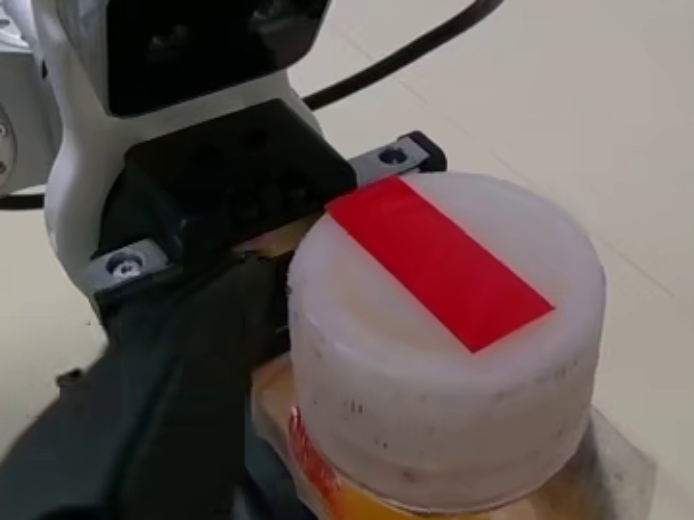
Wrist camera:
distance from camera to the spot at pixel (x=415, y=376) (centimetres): 8.9
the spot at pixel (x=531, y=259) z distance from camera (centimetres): 10.0
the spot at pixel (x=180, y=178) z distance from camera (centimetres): 15.1
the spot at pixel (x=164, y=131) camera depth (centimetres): 15.7
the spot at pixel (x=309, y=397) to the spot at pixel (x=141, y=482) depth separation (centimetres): 3.9
